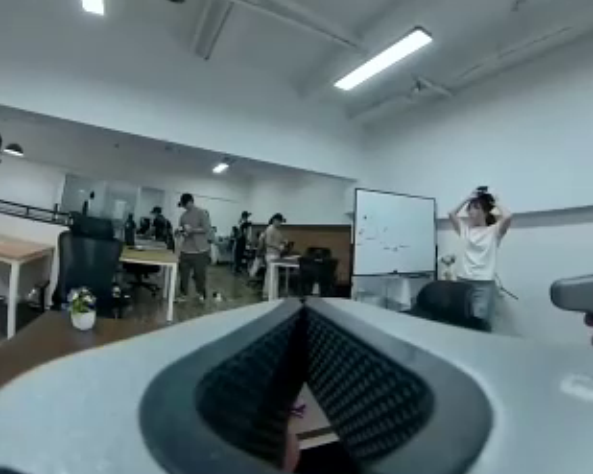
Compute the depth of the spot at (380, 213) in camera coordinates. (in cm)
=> 311.4
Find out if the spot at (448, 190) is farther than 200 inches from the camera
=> no
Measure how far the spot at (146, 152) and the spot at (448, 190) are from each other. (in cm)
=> 490.2
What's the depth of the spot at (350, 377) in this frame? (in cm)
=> 9.4
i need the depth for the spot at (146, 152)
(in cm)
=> 474.9
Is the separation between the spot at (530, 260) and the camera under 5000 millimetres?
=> yes
